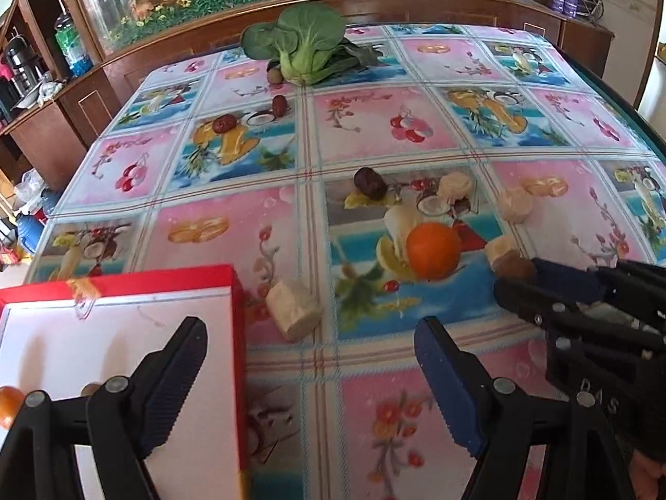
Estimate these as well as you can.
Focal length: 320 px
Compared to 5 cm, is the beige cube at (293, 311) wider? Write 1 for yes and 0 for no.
0
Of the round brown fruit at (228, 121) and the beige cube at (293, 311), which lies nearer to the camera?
The beige cube
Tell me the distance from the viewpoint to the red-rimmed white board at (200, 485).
About 12.1 cm
